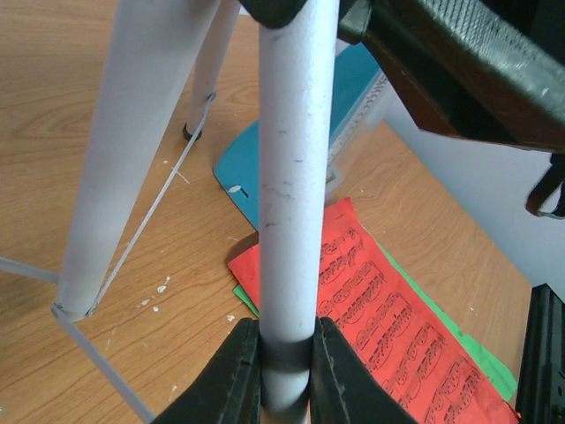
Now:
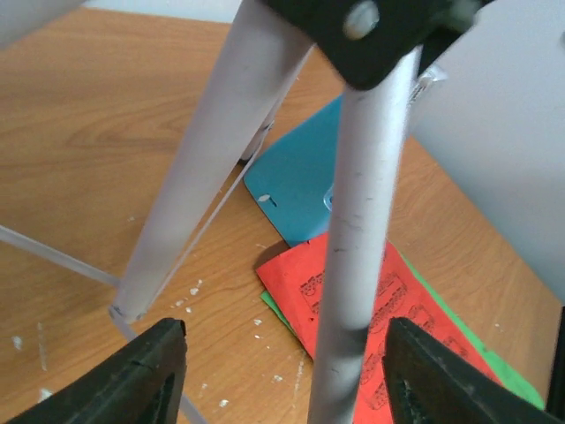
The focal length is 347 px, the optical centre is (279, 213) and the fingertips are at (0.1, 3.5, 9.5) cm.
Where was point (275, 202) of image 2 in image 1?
[247, 193]
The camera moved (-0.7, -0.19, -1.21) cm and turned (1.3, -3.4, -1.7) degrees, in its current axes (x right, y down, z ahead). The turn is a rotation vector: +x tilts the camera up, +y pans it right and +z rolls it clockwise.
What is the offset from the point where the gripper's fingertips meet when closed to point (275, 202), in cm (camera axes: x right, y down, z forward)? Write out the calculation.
Match in image 1: (247, 193)
Lens distortion: small
Corrected for the turn = (247, 193) rotated by (-1.3, 3.4, 1.7) degrees = (268, 200)
Disparity in x = 268 − 275 = -7 px, too small to triangulate
Depth ≈ 35.4 cm
Right of the camera = (x − centre x) × depth / focal length = (275 − 279) × 35.4 / 347 = -0.4 cm
Down from the camera = (y − centre y) × depth / focal length = (202 − 213) × 35.4 / 347 = -1.1 cm
Offset = (right, down, depth) − fingertips = (-0.4, -1.1, 35.4) − (0.1, 3.5, 9.5) = (-0.5, -4.6, 25.9) cm
Between the fingers? no
